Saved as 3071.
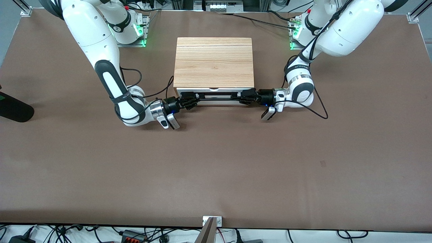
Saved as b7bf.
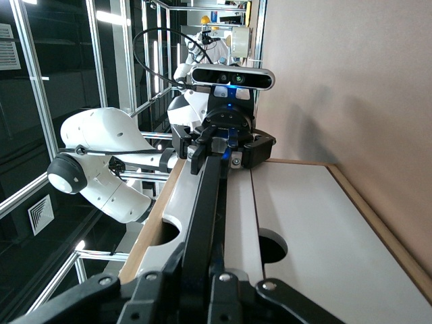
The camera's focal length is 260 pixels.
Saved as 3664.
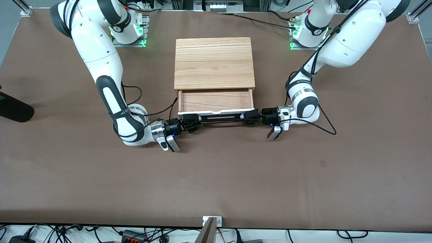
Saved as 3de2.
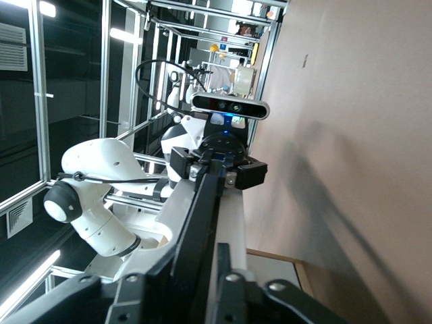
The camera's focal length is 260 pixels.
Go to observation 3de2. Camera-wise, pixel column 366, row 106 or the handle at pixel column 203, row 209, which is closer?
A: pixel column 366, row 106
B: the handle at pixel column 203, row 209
B
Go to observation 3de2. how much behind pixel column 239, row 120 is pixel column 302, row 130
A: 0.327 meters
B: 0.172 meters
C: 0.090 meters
B
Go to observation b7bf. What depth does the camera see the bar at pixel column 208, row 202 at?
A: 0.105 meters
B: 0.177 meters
B
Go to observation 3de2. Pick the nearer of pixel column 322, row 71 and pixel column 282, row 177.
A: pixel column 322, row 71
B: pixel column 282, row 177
A
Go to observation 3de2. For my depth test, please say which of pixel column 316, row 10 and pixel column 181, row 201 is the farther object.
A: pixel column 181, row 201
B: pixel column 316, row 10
B
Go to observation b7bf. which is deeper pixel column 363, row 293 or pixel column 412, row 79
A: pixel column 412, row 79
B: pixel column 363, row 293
A
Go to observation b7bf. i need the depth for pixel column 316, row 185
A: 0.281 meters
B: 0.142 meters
A
